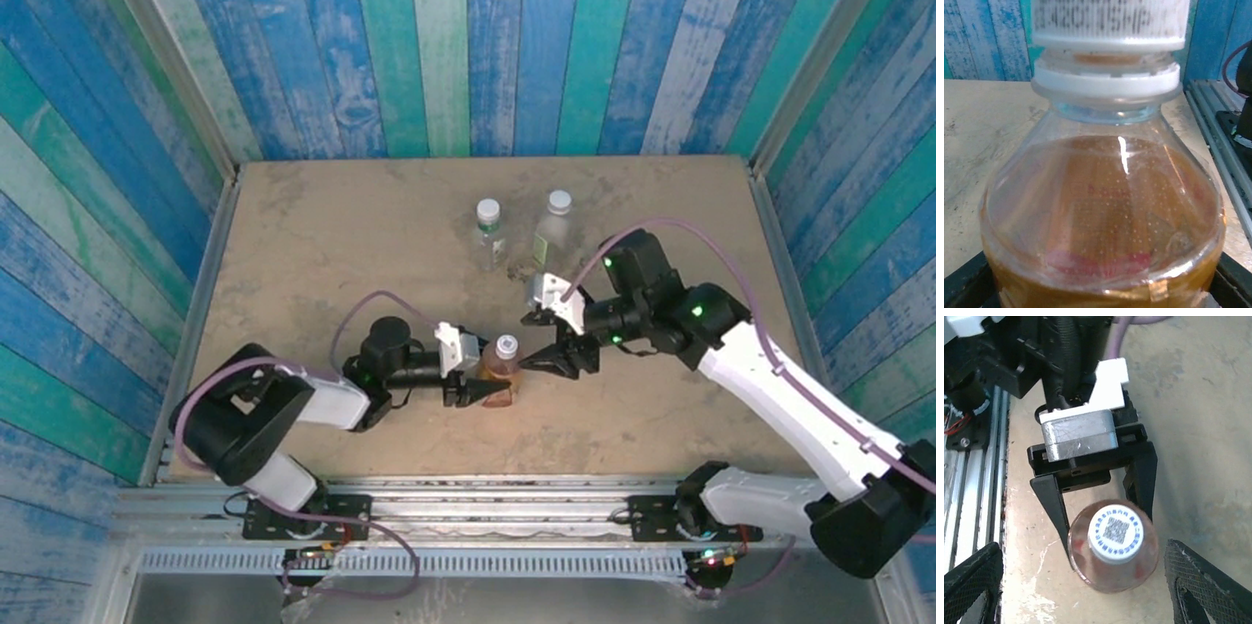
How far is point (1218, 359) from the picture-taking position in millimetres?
504

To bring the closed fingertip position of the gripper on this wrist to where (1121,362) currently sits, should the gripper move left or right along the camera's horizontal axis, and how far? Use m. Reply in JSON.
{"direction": "right", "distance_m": 0.019}

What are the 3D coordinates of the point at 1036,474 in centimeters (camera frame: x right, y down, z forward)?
(-5.1, 0.4, 20.6)

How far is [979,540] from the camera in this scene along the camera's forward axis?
337mm

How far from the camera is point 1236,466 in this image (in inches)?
15.38

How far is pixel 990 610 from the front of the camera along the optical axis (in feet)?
0.269

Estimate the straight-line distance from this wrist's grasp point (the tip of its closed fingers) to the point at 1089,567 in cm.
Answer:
7.7

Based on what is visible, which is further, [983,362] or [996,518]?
[996,518]

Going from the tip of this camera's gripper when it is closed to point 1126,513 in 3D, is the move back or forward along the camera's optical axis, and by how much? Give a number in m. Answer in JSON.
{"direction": "forward", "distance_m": 0.043}

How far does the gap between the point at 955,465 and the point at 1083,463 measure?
292 millimetres

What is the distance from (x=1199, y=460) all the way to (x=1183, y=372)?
197 millimetres

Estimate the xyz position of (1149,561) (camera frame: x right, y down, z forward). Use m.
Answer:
(0.034, 0.062, 0.171)

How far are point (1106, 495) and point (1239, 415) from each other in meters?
0.269

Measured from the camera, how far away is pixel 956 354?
1.076ft

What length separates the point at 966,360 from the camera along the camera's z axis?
0.344 metres

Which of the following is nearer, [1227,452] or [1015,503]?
[1015,503]

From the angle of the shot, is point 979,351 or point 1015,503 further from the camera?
point 1015,503

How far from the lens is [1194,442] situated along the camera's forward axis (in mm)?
412

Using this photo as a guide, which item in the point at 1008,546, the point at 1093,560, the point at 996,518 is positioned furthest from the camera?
the point at 996,518

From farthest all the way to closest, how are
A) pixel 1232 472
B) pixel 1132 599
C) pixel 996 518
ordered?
pixel 1232 472
pixel 996 518
pixel 1132 599

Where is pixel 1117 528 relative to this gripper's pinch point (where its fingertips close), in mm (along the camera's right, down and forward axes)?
(16, -1, 40)

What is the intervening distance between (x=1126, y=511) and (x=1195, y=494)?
0.261m

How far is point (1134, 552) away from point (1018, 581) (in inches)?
9.37

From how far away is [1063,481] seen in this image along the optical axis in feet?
0.788

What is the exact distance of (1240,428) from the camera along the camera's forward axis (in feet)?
1.395

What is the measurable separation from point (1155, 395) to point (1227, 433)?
0.135 meters

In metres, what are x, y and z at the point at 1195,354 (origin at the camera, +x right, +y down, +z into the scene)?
(0.195, -0.230, 0.512)
